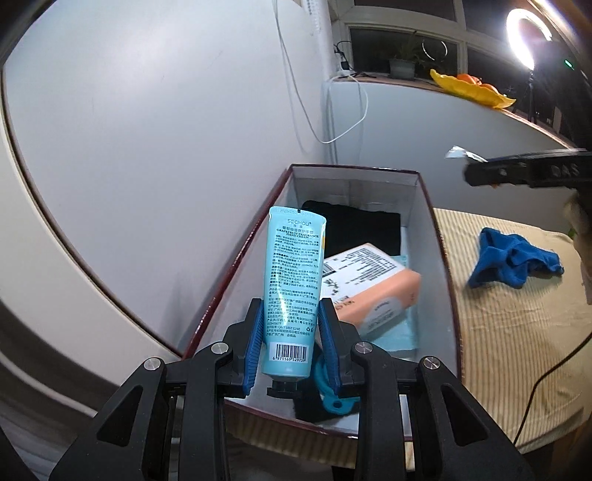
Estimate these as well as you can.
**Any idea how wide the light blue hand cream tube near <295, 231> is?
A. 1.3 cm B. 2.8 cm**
B. 2.8 cm

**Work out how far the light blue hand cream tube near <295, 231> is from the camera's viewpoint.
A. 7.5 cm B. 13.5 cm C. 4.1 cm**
B. 13.5 cm

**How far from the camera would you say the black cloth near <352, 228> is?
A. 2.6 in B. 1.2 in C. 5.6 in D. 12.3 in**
D. 12.3 in

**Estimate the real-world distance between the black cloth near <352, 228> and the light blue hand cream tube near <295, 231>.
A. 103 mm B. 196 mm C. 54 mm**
B. 196 mm

